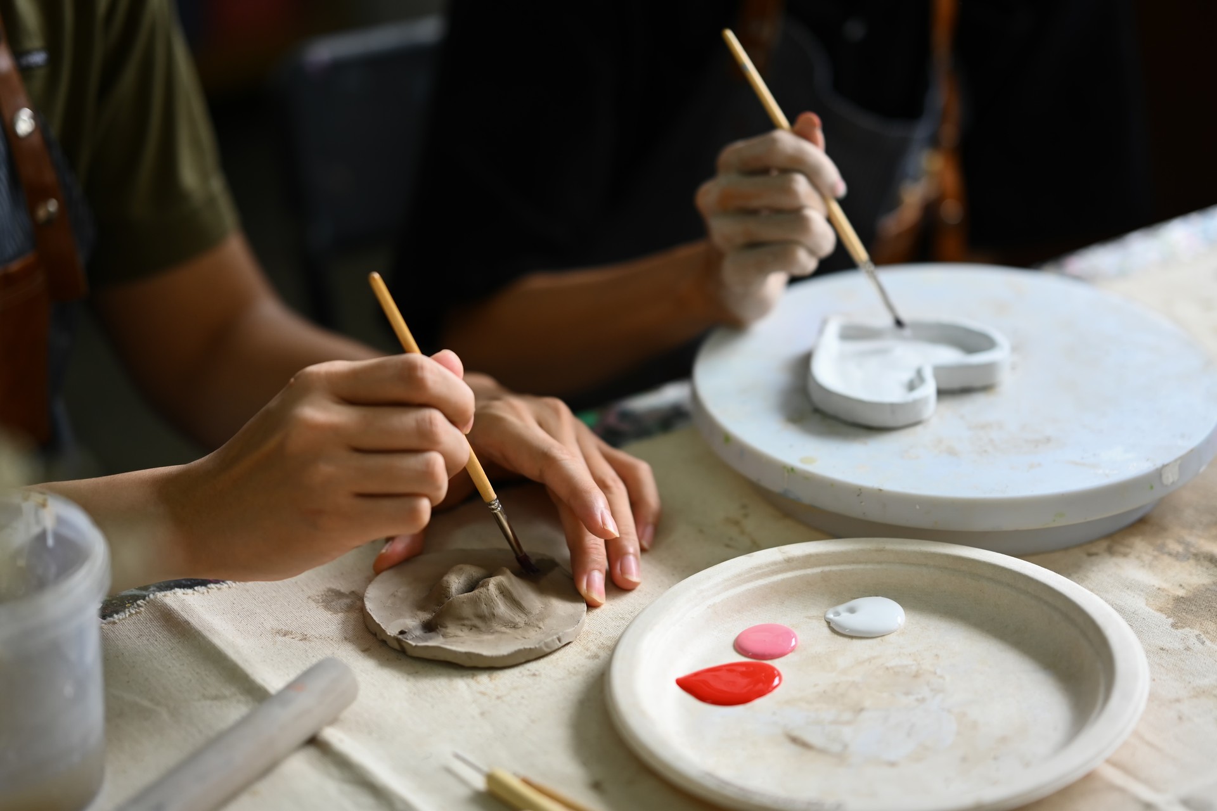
the wooden handled tool seen at (472,456)_width - 0.6 centimetres
length (the unfired clay piece seen at (473,608)) - 8.7 centimetres
camera-to-unfired clay piece seen at (473,608) distance - 68.0 centimetres
lens-to-white clay cutout shape seen at (899,367) distance - 80.7 centimetres
longest side of the white clay cutout shape seen at (899,367) - 9.4 centimetres
the wooden handled tool seen at (472,456) range from camera - 68.1 centimetres
